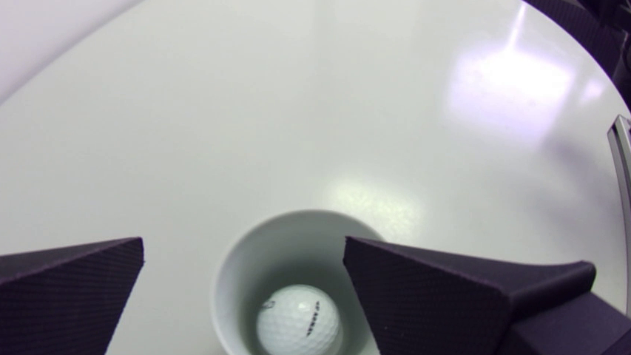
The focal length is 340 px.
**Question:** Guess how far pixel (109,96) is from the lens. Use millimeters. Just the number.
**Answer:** 361

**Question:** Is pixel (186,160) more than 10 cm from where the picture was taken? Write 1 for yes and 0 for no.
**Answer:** 1

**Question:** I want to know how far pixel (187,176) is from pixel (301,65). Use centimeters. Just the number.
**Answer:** 20.2

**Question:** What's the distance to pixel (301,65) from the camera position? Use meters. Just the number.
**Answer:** 0.397

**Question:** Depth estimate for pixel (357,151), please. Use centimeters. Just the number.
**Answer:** 31.1

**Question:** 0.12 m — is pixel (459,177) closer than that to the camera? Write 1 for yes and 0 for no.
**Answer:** 0

